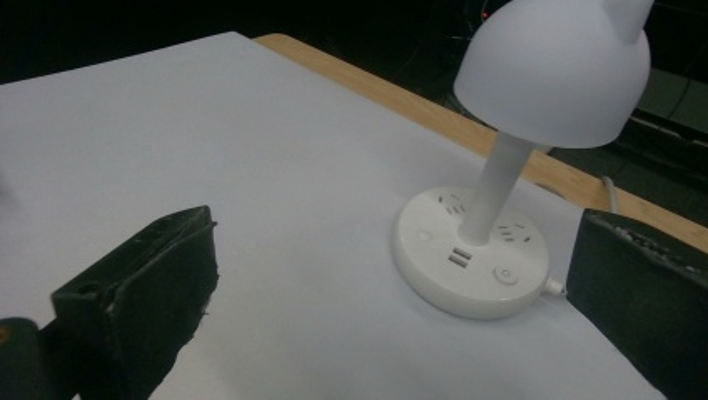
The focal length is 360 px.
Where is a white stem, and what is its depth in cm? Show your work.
Pixel: (511, 149)
Opposite edges: (478, 183), (507, 196)
Apparent size = sqrt((507 - 478)**2 + (196 - 183)**2) = 32 px
True size ~ 2.0 cm
Depth = focal length * true size / apparent size = 360 * 2.0 / 32 = 22.5 cm
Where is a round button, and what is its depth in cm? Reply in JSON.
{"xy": [505, 275], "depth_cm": 25.1}
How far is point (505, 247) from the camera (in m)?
0.271
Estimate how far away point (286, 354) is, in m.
0.232
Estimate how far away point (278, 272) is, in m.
0.275
